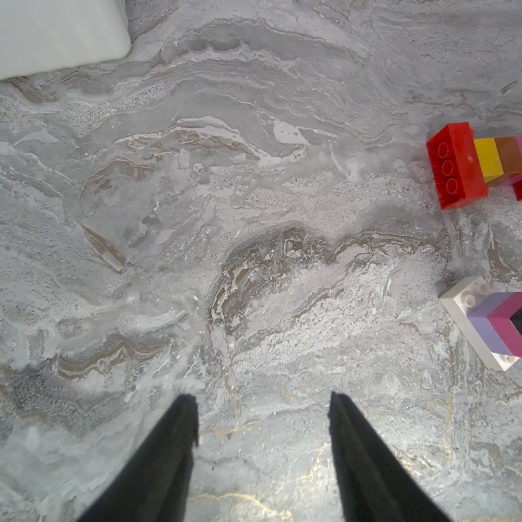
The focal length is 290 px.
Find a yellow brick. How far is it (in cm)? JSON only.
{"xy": [486, 149], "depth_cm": 24.7}
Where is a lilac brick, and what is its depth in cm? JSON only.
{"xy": [478, 314], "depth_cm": 22.5}
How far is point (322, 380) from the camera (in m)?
0.236
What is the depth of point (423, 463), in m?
0.230
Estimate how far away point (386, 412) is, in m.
0.235
